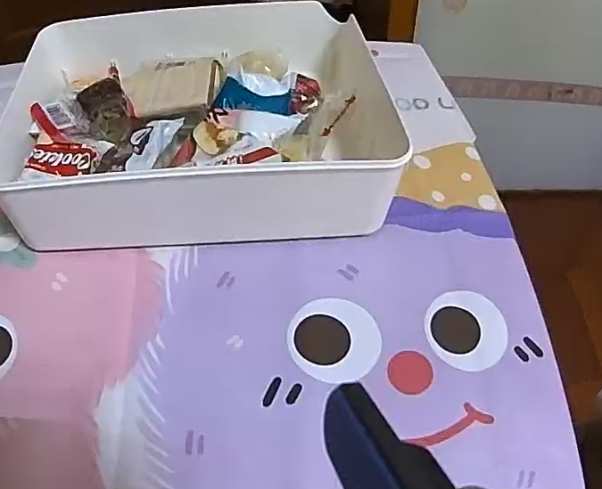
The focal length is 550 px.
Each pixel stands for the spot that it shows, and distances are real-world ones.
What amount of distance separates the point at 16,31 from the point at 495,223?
166.0cm

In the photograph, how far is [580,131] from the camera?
4.242 ft

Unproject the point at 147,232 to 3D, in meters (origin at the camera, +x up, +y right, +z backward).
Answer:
(0.009, -0.115, -0.400)

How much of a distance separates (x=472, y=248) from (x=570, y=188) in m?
1.232

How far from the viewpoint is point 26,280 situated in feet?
1.284

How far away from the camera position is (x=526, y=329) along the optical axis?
0.394 m

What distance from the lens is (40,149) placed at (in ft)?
1.352

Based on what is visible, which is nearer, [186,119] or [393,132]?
[393,132]

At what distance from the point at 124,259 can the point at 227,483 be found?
0.638 ft

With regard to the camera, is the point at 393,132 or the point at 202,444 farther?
the point at 393,132

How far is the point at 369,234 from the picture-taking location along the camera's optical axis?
44.2 cm

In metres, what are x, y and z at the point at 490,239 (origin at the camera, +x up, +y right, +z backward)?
(0.004, 0.164, -0.448)

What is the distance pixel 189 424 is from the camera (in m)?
0.332

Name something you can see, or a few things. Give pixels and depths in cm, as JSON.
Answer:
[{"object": "white bin", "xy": [201, 211], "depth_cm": 38.7}]

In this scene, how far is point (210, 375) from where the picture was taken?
0.356m

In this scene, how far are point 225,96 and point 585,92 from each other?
44.61 inches

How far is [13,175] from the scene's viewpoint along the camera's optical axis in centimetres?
39.7

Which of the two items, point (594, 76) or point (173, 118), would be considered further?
point (594, 76)
